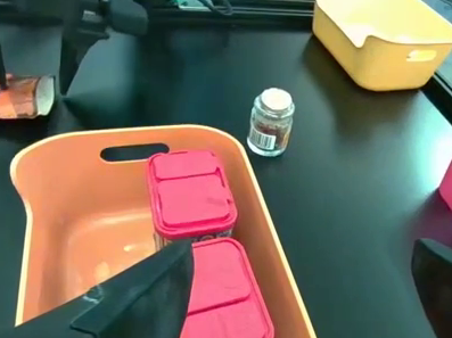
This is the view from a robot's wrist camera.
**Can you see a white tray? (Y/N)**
N.

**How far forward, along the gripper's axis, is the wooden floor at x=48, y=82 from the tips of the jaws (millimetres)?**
I can't find the wooden floor in this picture.

